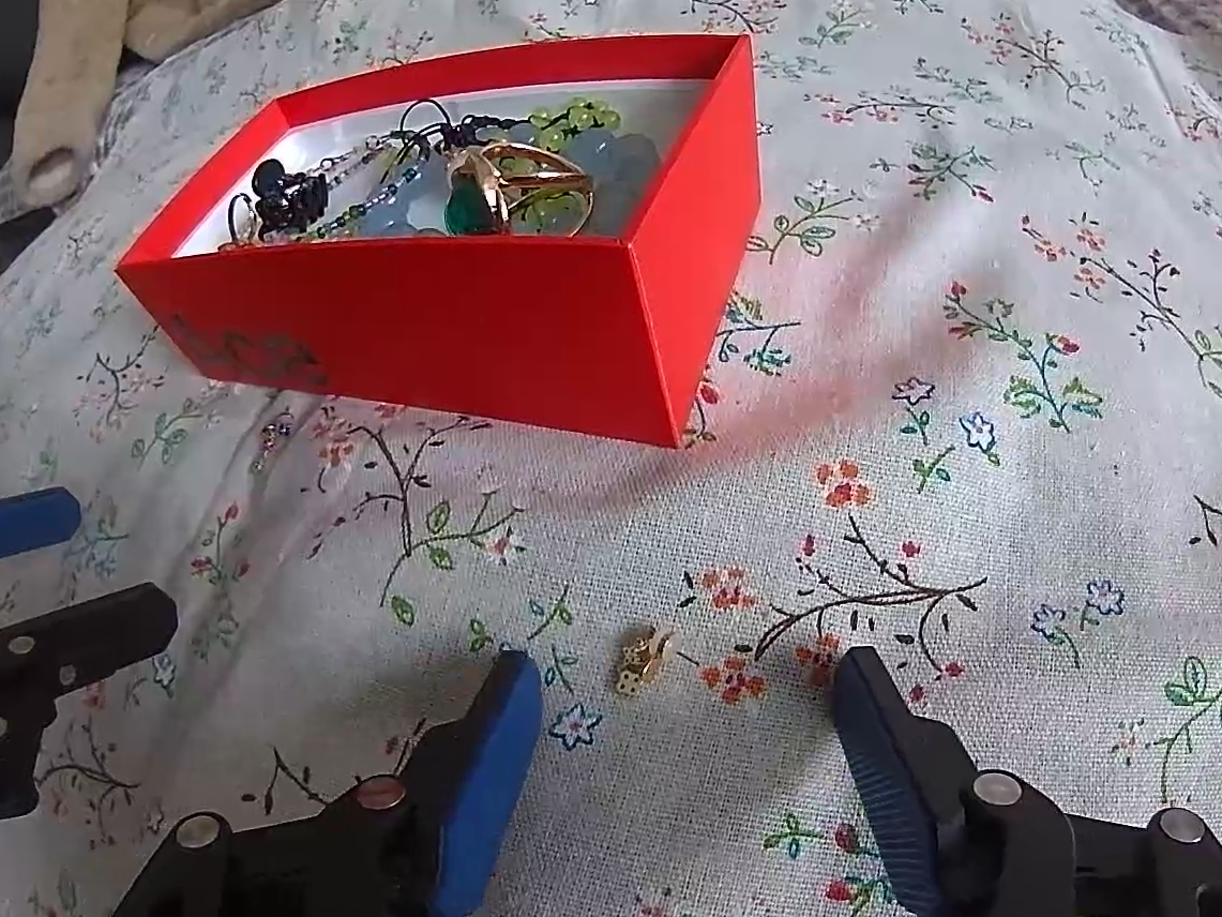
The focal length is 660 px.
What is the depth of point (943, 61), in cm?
26.1
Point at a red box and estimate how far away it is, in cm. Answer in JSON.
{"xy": [588, 333], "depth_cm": 11.7}
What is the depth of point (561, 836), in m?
0.10
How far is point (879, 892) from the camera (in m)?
0.09
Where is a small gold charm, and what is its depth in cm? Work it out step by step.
Position in the image: (642, 658)
Edge pixels: (630, 695), (652, 629)
Span in pixels = sqrt((652 - 630)^2 + (695 - 629)^2) = 70 px
Real span ≈ 1.3 cm
Depth = focal length * real span / span in pixels = 660 * 1.3 / 70 = 12.3 cm
